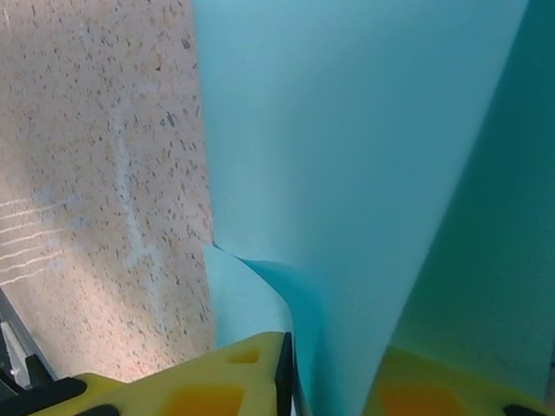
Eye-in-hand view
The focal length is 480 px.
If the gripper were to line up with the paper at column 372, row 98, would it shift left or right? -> right
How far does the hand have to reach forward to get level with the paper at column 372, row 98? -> 0.6 inches
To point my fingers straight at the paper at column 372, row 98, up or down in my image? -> up
